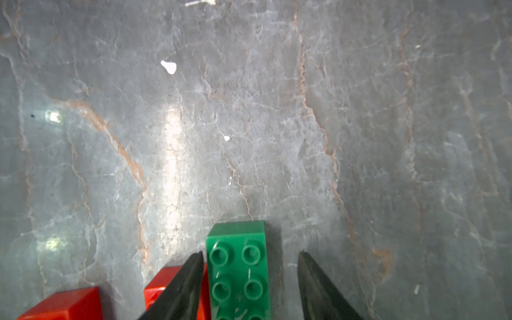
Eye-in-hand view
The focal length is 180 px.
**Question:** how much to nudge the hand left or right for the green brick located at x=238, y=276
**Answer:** 0.7 centimeters left

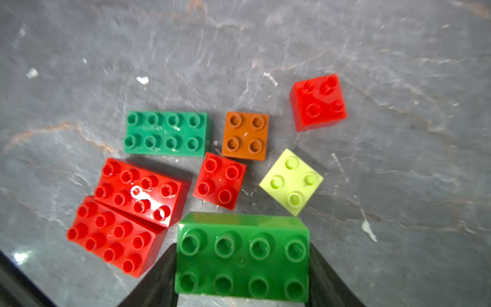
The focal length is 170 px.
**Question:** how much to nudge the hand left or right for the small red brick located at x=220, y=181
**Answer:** 1.6 centimeters left

